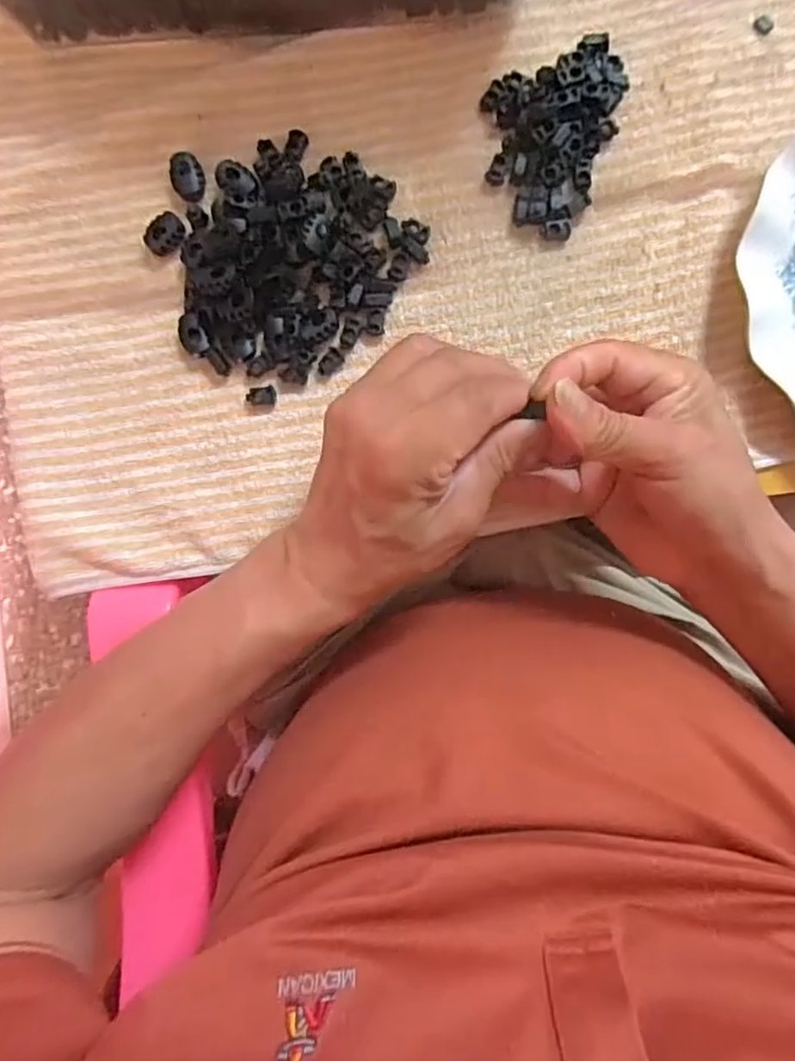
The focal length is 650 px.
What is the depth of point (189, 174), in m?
0.337
